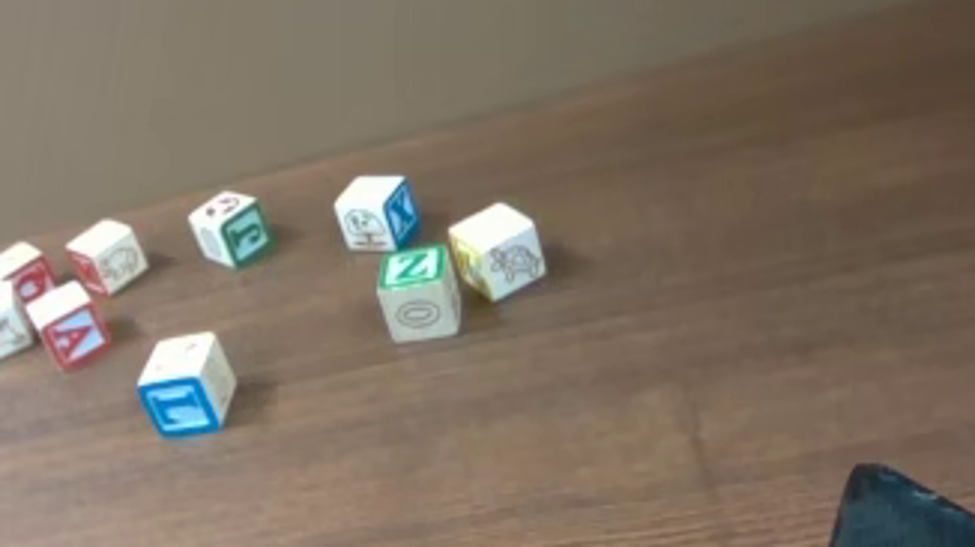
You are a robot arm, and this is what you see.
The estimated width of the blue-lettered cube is 4.3 cm.
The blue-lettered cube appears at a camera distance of 41.6 cm.
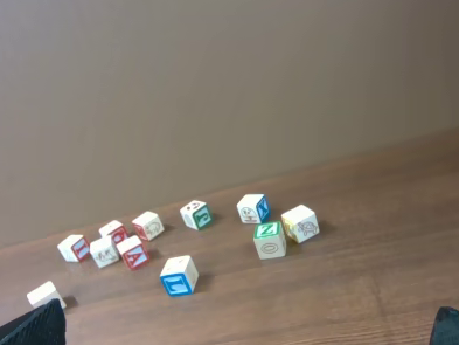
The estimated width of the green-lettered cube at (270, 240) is 3.4 cm.
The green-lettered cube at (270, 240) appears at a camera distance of 42.8 cm.
